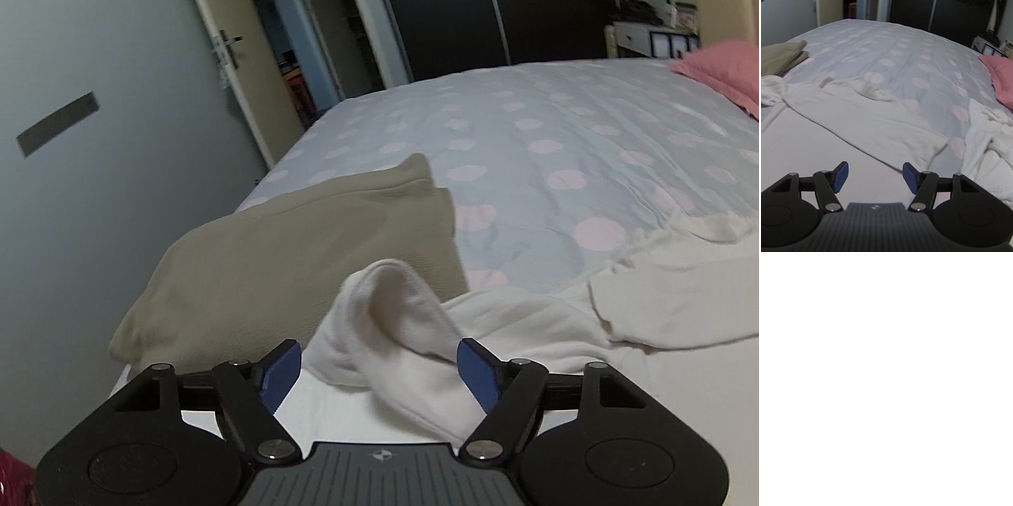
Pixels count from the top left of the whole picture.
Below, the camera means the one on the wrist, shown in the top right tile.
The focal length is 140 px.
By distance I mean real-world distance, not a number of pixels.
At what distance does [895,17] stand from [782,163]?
2.546 m

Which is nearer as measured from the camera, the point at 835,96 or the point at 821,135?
the point at 821,135

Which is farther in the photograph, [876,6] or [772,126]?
[876,6]

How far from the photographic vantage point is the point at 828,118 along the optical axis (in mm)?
342

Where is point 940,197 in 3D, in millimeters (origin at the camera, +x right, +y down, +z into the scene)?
(109, 141, 250)

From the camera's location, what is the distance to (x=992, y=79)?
72.0 centimetres

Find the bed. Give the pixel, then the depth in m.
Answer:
(898, 48), 0.725 m

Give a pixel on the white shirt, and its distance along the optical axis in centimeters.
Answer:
[832, 124], 33.3 centimeters

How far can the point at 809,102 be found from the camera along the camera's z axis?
366 millimetres

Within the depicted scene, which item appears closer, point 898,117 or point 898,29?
point 898,117

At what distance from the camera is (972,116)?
0.433 m

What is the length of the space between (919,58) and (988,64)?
669 mm

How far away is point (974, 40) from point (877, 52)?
1.821 m

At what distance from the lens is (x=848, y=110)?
37.0 centimetres

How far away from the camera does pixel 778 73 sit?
41.5cm

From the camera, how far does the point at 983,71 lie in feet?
2.620

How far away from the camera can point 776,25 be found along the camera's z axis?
41.47 inches

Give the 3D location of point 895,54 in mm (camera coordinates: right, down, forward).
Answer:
(47, -359, 664)

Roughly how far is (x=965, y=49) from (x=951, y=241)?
1.485 meters
